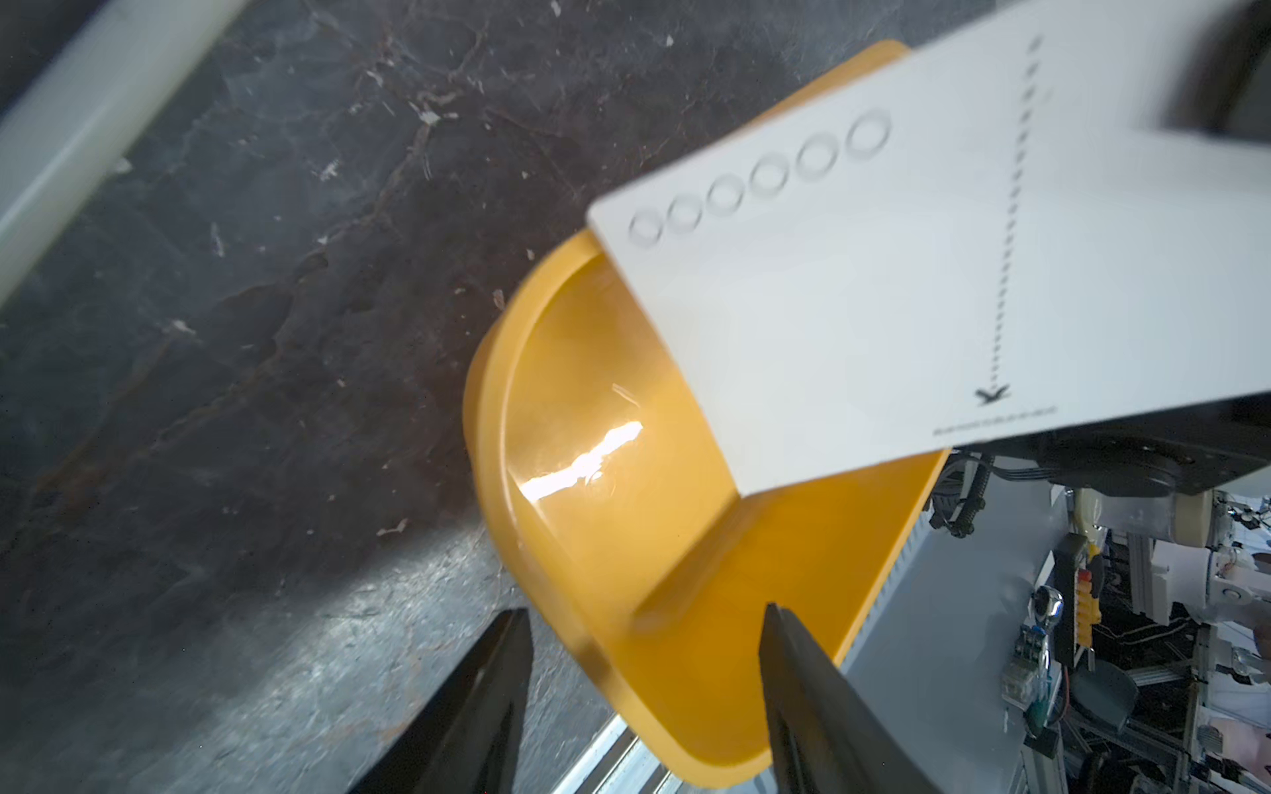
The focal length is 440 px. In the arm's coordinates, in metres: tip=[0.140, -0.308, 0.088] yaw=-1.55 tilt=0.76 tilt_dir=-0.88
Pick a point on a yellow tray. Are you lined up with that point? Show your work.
Yellow tray: at (651, 564)
Where the gripper would land if lowered straight down: (516, 537)
Gap right in the image ≈ 0.058 m
Gap up in the image ≈ -0.022 m
Image right, in the arm's axes = (cos(yaw), sin(yaw)) = (cos(-1.55), sin(-1.55)) = (0.021, -1.000)
Image up, in the arm's axes = (-sin(yaw), cos(yaw)) = (1.000, 0.021)
Move = gap right × image right + gap up × image up = 0.058 × (0.021, -1.000) + (-0.022) × (1.000, 0.021) = (-0.021, -0.058) m
Goal = tip + move = (0.140, -0.308) + (-0.021, -0.058) = (0.119, -0.366) m
Distance to move = √((-0.021)² + (-0.058)²) = 0.062 m
Lined up (within 0.02 m)? 0.062 ≥ 0.02, so no
